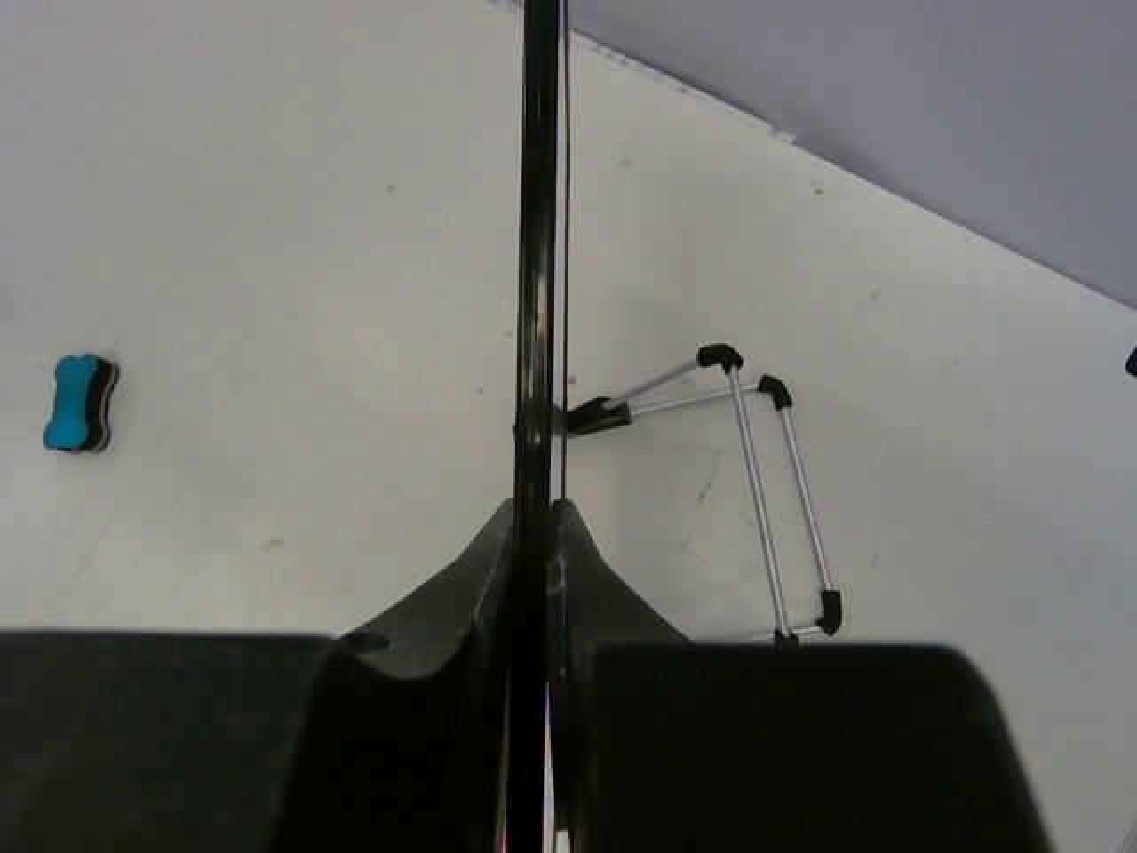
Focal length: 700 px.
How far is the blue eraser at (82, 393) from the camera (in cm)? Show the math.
Actual span ≈ 7.4 cm
Edges: (74, 452), (88, 354)
Apparent span = √((88 − 74)² + (452 − 354)²) = 99 px
Distance from the camera = focal length × actual span ÷ apparent span = 700 × 7.4 ÷ 99 = 52.3 cm
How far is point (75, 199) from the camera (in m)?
0.57
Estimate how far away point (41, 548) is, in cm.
50.6
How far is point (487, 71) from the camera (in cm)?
52.8
